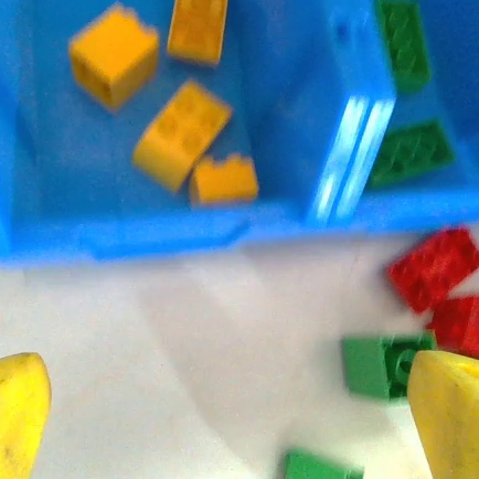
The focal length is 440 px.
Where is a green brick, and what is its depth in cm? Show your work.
Location: (415, 150)
Opposite edges: (399, 129), (413, 175)
Apparent size = √((413 - 399)² + (175 - 129)²) = 48 px
Physical size ≈ 3.1 cm
Distance = focal length × physical size / apparent size = 440 × 3.1 / 48 = 28.4 cm
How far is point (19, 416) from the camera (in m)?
0.082
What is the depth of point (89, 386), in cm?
21.9
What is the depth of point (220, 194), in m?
0.227
